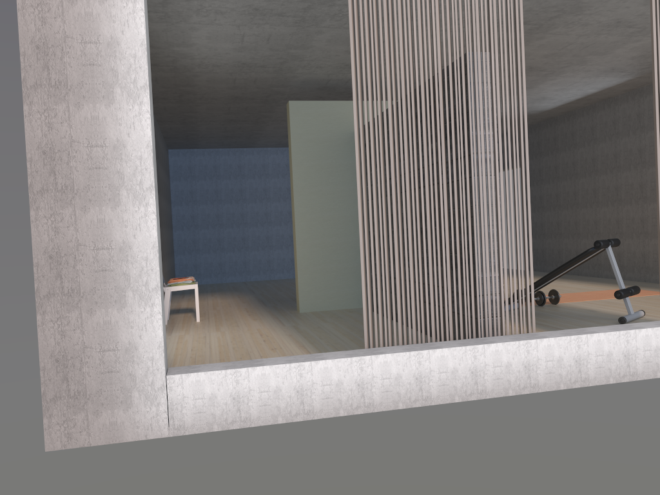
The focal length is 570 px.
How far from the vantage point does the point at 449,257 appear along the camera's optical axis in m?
3.43

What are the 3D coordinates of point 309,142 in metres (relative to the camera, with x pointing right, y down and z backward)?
(-0.24, -1.26, -6.81)

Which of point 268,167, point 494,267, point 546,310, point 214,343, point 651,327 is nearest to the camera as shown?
point 651,327

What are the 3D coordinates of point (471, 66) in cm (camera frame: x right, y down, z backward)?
(85, -109, -343)

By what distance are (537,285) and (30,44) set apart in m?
4.77

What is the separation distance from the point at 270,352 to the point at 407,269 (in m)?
1.69

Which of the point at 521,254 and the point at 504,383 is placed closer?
the point at 504,383

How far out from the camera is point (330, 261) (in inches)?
271

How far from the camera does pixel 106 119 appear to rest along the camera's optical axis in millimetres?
2787

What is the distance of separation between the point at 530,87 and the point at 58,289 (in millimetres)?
6869

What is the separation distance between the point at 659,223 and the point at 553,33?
266cm

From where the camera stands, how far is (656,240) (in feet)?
26.1

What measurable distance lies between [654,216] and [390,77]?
6.25m

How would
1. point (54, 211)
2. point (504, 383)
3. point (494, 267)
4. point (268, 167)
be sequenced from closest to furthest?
1. point (54, 211)
2. point (504, 383)
3. point (494, 267)
4. point (268, 167)

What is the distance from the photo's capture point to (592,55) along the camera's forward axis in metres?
6.36

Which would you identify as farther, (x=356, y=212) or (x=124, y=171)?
(x=356, y=212)

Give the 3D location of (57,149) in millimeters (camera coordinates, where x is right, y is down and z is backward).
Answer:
(-1306, -472, -2742)

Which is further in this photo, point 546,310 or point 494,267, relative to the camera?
point 546,310

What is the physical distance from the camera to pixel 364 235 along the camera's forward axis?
11.0ft

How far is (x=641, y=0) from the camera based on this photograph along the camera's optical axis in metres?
4.83

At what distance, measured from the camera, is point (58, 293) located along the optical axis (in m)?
2.75

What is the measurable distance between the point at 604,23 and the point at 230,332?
461 centimetres

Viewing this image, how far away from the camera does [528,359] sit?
3.31 metres
